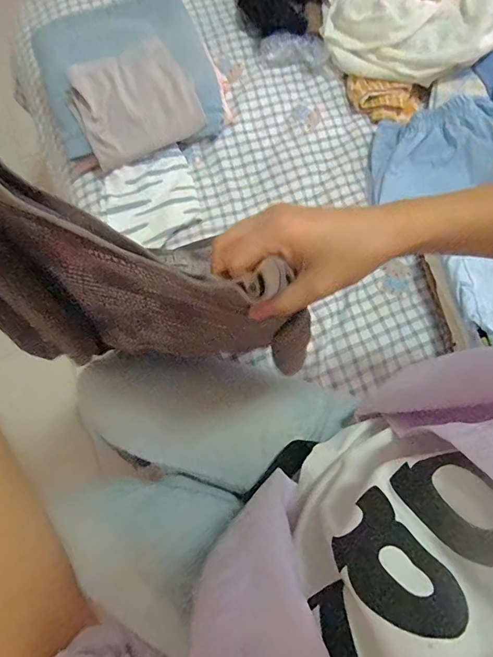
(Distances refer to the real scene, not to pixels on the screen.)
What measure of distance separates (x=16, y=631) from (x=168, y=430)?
10.72 inches

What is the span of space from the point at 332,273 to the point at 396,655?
172 mm

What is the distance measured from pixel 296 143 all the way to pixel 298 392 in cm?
41.8

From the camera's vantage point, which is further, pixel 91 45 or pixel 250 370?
pixel 91 45

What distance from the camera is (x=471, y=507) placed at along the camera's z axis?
0.612ft

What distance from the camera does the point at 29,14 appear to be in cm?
70.9

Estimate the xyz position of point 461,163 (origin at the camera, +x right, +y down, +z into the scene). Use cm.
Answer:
(32.4, -24.9, 58.8)

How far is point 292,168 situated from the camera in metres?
0.613

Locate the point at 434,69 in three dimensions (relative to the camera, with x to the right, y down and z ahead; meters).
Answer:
(0.297, -0.409, 0.615)

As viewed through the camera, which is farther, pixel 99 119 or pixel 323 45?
pixel 323 45

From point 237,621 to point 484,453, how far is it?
0.477ft

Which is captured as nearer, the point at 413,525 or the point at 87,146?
the point at 413,525

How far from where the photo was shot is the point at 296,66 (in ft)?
2.248

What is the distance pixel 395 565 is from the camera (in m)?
0.176

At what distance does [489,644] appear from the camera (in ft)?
0.518

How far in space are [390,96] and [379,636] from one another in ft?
2.376

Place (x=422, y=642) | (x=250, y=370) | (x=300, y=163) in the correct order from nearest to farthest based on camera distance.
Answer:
(x=422, y=642), (x=250, y=370), (x=300, y=163)

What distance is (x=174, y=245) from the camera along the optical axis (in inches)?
21.91

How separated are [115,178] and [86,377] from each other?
0.992ft

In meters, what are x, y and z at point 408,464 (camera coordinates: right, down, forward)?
(0.094, 0.079, 0.226)

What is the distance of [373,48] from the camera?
0.644 meters

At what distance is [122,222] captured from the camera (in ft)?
1.837

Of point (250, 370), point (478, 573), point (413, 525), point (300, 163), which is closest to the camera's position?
point (478, 573)
